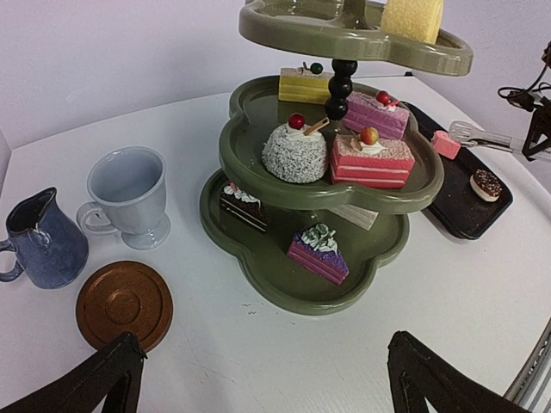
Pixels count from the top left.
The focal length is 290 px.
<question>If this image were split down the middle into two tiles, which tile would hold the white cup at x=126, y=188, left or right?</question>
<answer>Left.</answer>
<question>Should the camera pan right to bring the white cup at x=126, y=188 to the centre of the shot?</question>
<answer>No.</answer>
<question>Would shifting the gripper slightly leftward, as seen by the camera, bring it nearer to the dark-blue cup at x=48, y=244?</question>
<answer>Yes.</answer>
